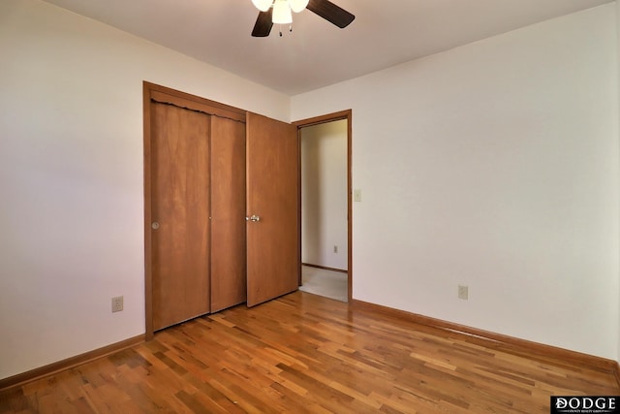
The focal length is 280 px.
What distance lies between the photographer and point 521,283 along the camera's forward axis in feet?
7.15

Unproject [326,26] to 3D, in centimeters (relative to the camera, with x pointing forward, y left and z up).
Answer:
(208, -12, 132)

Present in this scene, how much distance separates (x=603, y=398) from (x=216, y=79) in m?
3.72

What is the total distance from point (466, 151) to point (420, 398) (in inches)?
73.6

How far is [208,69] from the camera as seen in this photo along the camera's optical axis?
108 inches

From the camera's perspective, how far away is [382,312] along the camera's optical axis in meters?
2.86

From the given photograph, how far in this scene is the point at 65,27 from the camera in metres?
1.92

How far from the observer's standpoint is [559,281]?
6.73ft

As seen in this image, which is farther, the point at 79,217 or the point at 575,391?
the point at 79,217

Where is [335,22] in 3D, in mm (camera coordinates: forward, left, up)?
(1644, -149, 1066)

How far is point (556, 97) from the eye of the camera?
2.04m

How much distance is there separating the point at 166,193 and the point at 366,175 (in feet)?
6.34

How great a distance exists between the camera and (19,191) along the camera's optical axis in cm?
176

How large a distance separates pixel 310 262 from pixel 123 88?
3.61m

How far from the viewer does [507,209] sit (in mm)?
2230

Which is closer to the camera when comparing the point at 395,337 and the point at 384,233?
the point at 395,337

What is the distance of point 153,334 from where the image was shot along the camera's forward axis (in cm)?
237

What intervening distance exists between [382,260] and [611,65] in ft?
7.18

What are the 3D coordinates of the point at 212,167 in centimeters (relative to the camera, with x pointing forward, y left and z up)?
(280, 96, 39)

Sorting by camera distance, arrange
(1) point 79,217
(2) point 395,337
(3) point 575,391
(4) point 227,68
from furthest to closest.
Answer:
(4) point 227,68, (2) point 395,337, (1) point 79,217, (3) point 575,391

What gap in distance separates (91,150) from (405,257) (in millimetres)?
2727

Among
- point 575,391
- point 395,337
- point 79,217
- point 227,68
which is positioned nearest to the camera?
point 575,391

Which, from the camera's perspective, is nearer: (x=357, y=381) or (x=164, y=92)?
(x=357, y=381)
